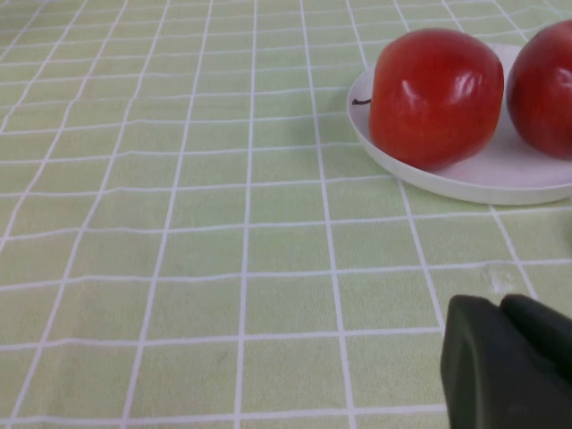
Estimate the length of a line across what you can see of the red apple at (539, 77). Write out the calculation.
Actual span ≈ 7.1 cm
Endpoints: (539, 31), (539, 150)
Span in the image = 150 - 31 = 119 px
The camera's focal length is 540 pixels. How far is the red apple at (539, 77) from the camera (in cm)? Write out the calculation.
Distance from the camera = focal length × actual span / span in the image = 540 × 7.1 / 119 = 32.2 cm
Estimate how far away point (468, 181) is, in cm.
33.6
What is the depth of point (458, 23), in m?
0.510
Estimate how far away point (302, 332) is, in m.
0.263
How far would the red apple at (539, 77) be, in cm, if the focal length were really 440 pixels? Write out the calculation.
Distance from the camera = focal length × actual span / span in the image = 440 × 7.1 / 119 = 26.3 cm
